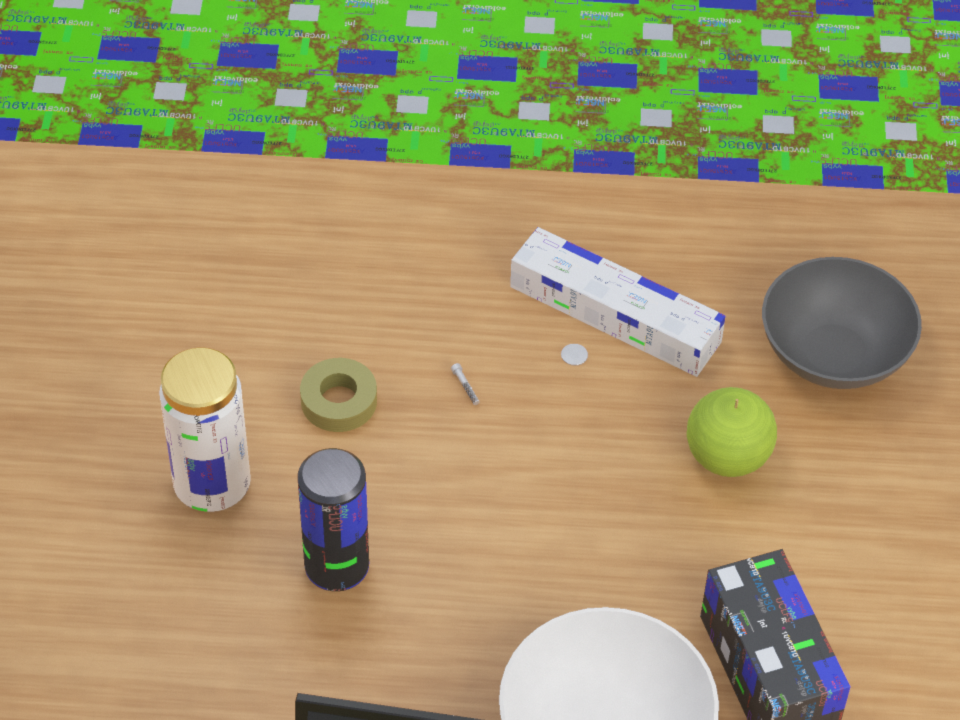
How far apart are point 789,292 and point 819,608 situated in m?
0.310

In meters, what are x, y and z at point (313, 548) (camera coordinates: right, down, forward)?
(-0.132, 0.150, 1.894)

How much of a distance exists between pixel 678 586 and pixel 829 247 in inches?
15.63

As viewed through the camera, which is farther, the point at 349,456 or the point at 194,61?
the point at 194,61

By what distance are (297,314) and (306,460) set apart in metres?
0.286

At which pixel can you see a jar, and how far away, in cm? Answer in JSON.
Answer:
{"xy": [205, 429], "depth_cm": 188.7}

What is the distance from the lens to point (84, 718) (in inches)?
73.39

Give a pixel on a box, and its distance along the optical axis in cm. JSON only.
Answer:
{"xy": [772, 641], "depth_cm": 183.3}

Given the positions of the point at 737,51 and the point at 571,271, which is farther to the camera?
the point at 737,51

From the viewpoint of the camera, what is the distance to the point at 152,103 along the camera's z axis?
10.216 feet

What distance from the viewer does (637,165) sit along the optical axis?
306.0 centimetres

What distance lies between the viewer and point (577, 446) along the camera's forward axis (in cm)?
203.1

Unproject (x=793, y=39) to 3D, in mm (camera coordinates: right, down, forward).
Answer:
(421, -431, 3204)

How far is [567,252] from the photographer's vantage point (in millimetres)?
2113

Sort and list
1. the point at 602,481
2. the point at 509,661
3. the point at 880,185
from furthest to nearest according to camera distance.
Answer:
1. the point at 880,185
2. the point at 602,481
3. the point at 509,661

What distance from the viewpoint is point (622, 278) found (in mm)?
2095

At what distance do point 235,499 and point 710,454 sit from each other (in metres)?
0.395

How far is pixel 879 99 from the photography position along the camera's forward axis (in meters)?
3.139

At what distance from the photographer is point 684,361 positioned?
2072mm
